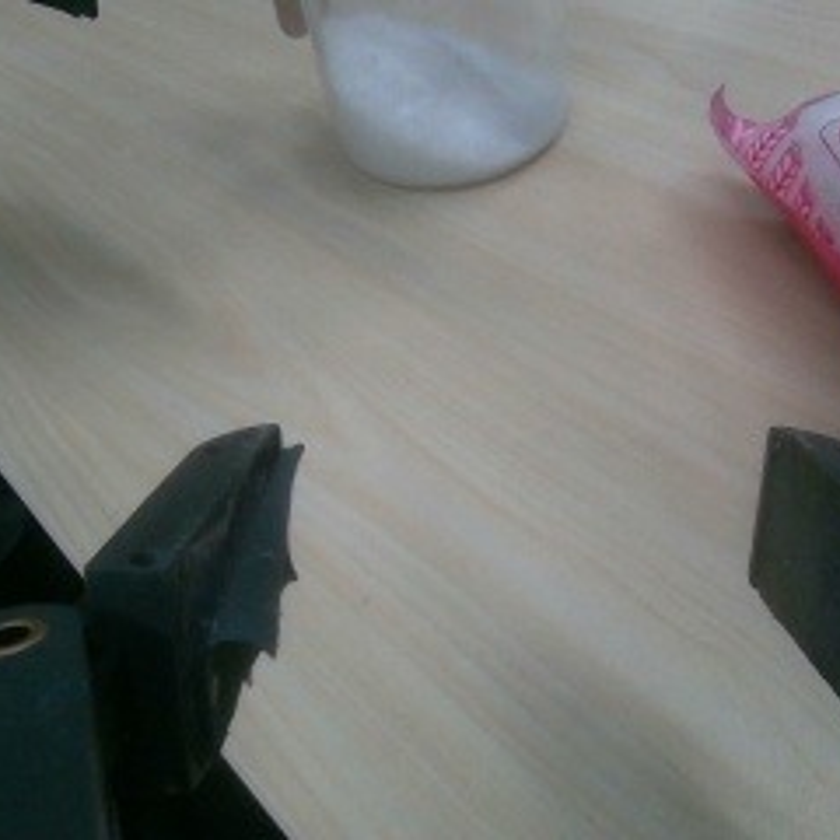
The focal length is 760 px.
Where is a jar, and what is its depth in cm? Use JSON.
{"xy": [439, 68], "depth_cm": 21.2}
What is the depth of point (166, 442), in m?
0.193
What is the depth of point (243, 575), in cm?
8.0
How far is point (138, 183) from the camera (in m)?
0.274
